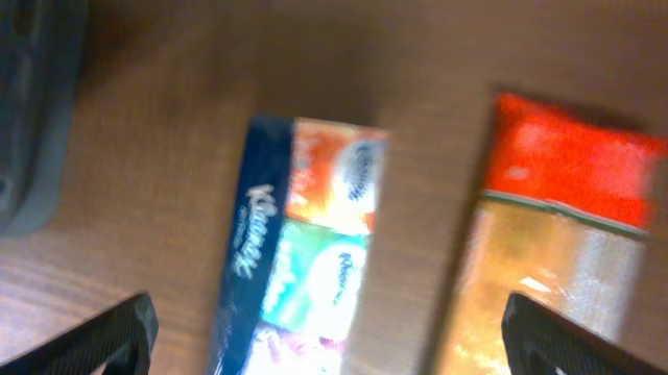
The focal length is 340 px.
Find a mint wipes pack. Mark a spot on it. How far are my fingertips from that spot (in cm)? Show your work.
Where the fingertips would meet: pixel (330, 310), depth ≈ 9.5 cm
Mint wipes pack: pixel (311, 167), depth ≈ 16.4 cm
Forward = object depth - fingertip depth = 16.4 - 9.5 = 6.9 cm
Right of the fingertips ≈ -0.9 cm
Down from the fingertips ≈ -4.4 cm
Distance = √(forward² + right² + down²) = √(6.9² + (-0.9)² + (-4.4)²) = 8.2 cm
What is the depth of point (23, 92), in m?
0.19
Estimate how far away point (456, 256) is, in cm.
21.2
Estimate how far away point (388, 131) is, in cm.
22.1
